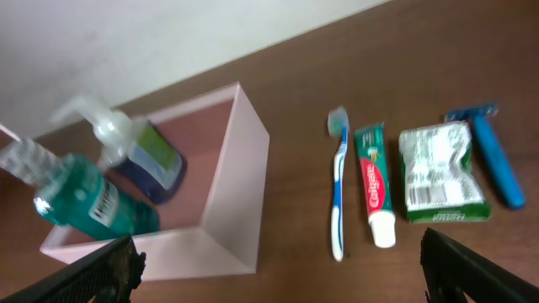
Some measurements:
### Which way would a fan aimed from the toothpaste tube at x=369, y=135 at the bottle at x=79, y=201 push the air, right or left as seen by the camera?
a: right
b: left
b

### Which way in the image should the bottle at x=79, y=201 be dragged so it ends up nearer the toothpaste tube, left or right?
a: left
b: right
b

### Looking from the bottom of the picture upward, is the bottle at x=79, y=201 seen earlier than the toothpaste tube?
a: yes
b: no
a

